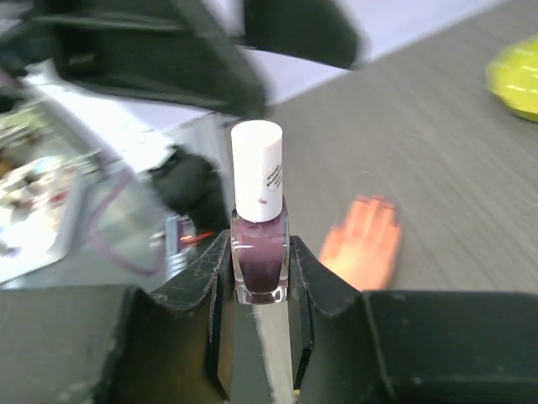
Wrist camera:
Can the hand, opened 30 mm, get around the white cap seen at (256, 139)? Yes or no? Yes.
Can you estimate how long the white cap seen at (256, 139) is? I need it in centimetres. 3.4 cm.
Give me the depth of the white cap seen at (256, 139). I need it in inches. 3.8 in.
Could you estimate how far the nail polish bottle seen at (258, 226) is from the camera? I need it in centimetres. 11.2 cm.
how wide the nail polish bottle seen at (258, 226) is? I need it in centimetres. 1.9 cm.
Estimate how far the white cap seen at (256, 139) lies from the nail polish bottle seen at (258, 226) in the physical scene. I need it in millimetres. 31 mm.
